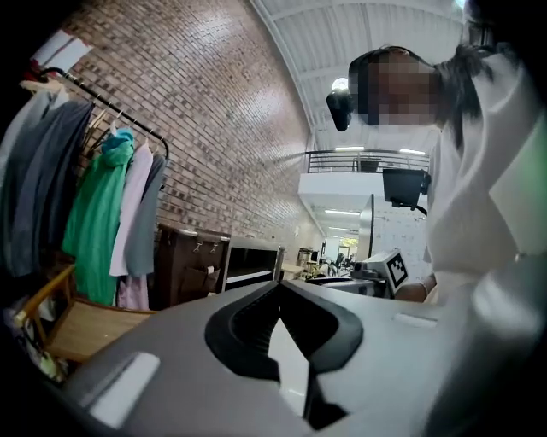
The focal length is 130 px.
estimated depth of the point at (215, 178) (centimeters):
117
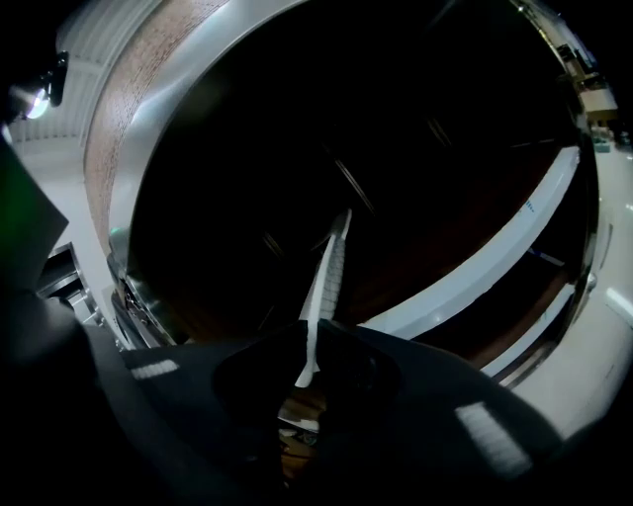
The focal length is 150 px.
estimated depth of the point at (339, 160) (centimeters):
41
